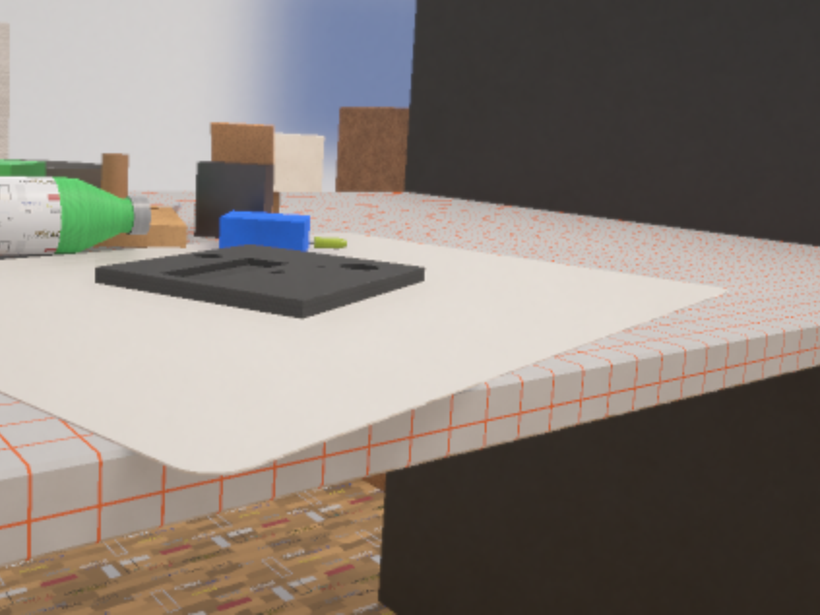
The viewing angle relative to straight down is 79 deg.
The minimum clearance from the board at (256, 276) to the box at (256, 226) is 15 millimetres.
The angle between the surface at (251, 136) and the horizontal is 79 deg.
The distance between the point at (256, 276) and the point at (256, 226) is 165 millimetres.
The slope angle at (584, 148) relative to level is 90 deg.
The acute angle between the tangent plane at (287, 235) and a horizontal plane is 90 deg.
